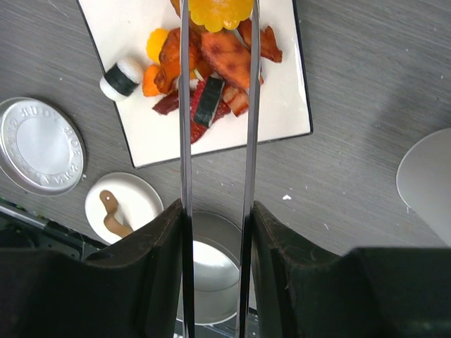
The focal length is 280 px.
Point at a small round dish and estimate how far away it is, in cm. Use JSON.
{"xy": [137, 193], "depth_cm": 35.6}
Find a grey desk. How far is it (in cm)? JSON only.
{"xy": [366, 84], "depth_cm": 28.8}
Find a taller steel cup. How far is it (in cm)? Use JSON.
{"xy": [426, 179], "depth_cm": 26.3}
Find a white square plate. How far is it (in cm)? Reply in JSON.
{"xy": [282, 105], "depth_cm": 29.4}
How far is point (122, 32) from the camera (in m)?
0.295
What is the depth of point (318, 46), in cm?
28.3
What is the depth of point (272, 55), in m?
0.269
